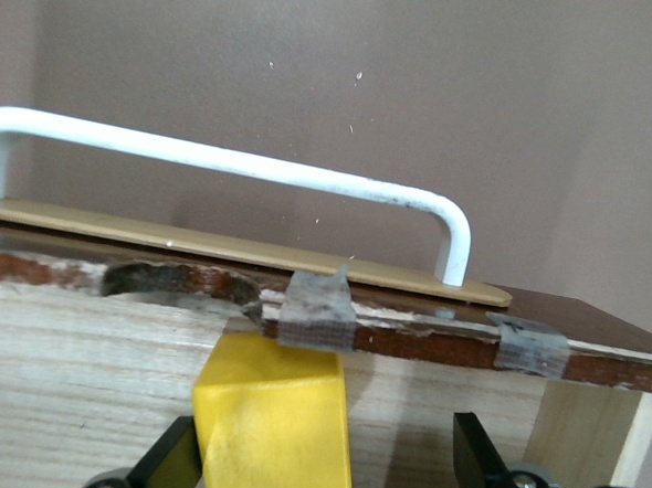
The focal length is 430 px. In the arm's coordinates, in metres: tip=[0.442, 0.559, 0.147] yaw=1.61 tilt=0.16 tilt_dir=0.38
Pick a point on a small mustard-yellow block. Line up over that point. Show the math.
Small mustard-yellow block: at (277, 426)
Going straight down, the gripper lands at: (328, 422)
Offset right in the picture ~ -0.015 m
Offset up in the picture ~ 0.017 m
Picture right, in the arm's axes = (cos(yaw), sin(yaw)) = (cos(1.61), sin(1.61)) = (-0.039, 0.999)
Picture up, in the arm's axes = (-sin(yaw), cos(yaw)) = (-0.999, -0.039)
Move = offset right * picture right + offset up * picture up = -0.015 * (-0.039, 0.999) + 0.017 * (-0.999, -0.039) = (-0.016, -0.016) m
New position = tip + move = (0.442, 0.559) + (-0.016, -0.016) = (0.426, 0.543) m
Length of the move = sqrt((-0.016)**2 + (-0.016)**2) = 0.023 m
Already lined up (within 0.02 m)? 0.023 >= 0.02, so no
